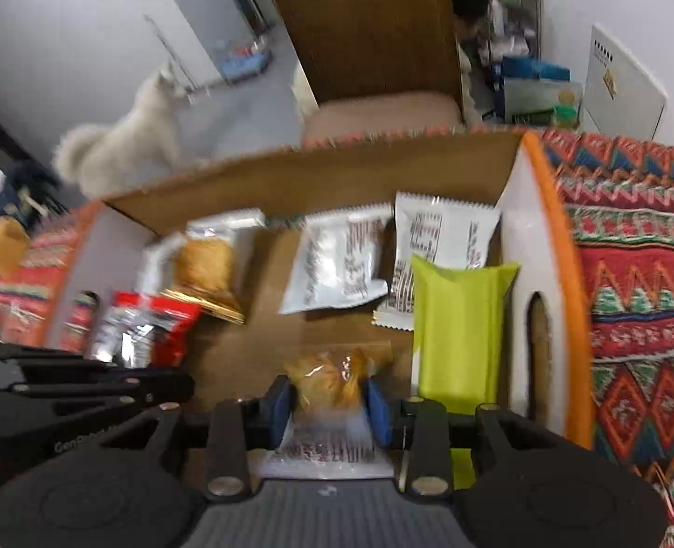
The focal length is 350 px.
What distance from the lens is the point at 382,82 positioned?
749 mm

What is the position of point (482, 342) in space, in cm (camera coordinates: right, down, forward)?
(6.4, 2.9, 14.2)

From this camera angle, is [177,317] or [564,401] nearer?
[564,401]

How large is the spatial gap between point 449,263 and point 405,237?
1.14 inches

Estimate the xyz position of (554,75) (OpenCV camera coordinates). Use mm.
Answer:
(820, -773, 966)

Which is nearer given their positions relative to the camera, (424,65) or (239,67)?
(424,65)

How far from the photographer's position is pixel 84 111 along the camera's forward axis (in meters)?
2.301

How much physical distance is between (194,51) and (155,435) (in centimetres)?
266.0

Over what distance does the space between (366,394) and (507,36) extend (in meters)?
1.742

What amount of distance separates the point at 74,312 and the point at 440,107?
76.7 centimetres

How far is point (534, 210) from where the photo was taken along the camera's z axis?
0.142m

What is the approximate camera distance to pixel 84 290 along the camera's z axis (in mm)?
228

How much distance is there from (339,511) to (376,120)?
787 mm

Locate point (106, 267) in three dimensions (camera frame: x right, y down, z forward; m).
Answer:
(-0.195, -0.009, 0.248)

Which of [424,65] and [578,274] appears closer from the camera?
[578,274]

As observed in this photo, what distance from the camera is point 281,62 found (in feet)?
7.148

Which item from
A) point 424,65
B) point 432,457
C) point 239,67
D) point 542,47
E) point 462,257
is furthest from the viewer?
point 239,67

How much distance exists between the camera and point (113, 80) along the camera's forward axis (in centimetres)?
207.1

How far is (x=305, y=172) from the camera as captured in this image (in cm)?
20.4

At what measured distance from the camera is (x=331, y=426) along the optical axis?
121 millimetres

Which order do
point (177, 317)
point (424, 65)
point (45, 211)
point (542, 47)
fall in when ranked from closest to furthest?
point (177, 317) → point (424, 65) → point (542, 47) → point (45, 211)

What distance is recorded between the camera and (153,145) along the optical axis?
1.401 metres

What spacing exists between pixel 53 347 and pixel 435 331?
0.268 m
